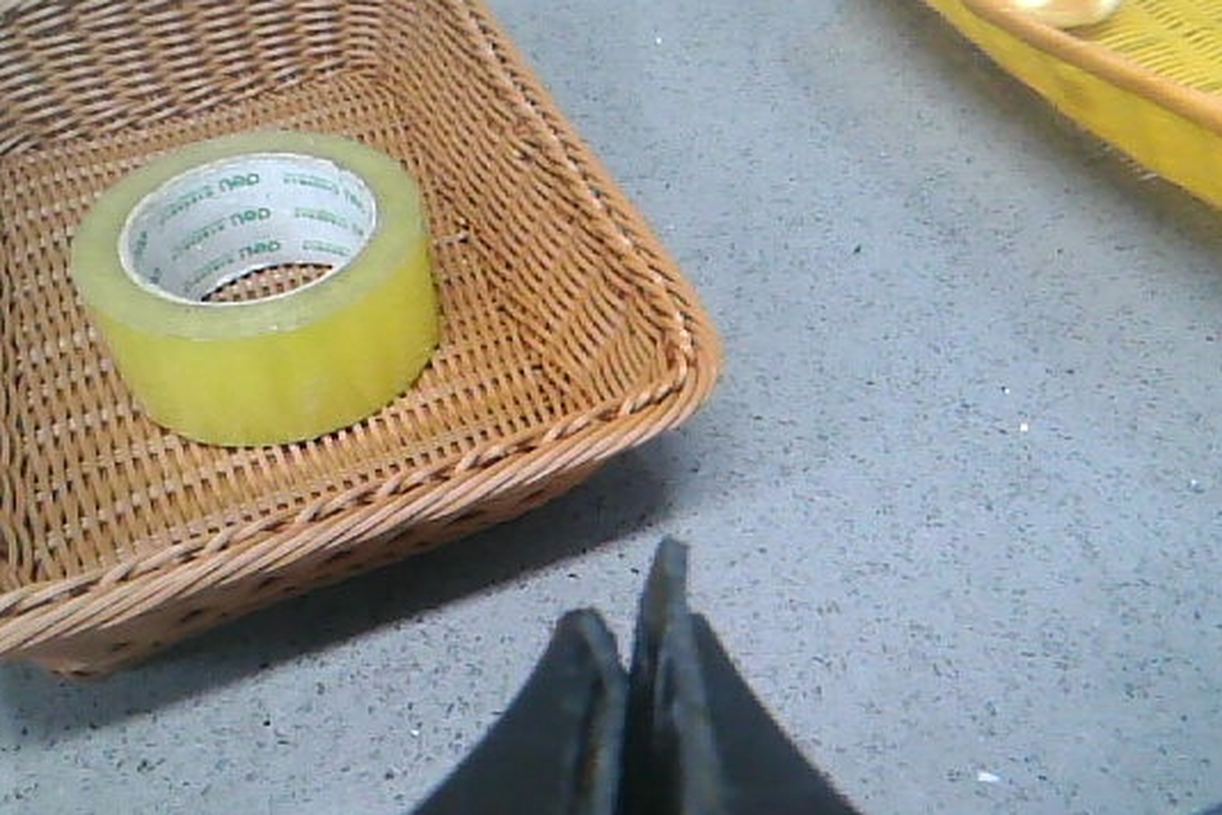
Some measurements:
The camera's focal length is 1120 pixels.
3D dist the tape near (284, 367) to the yellow basket near (1204, 131) - 327 mm
the tape near (284, 367) grasp width - 102 mm
